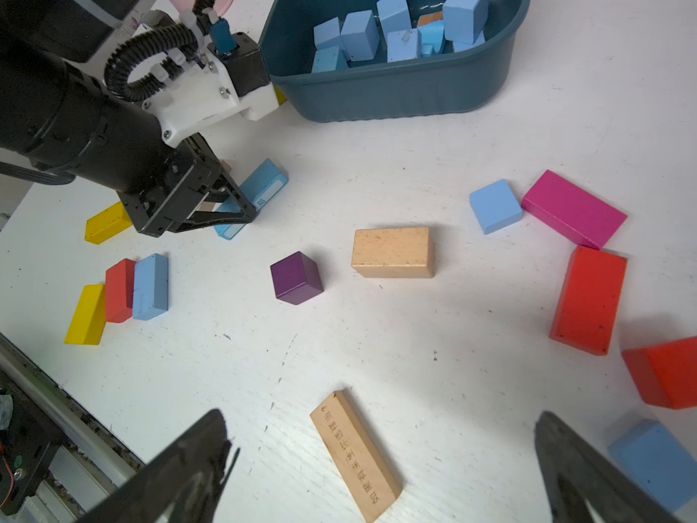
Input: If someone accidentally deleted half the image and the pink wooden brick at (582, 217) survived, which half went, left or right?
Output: Left.
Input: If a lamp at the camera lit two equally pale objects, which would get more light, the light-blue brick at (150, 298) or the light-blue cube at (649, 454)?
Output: The light-blue cube.
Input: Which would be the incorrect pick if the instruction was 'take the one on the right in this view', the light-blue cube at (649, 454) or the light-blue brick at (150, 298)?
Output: The light-blue brick.
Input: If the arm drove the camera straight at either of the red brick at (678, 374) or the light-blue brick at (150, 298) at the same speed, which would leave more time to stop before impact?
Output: The light-blue brick.
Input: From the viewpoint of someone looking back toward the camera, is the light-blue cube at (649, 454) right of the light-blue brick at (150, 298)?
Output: No.
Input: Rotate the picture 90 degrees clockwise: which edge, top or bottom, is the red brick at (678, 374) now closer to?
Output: Bottom.
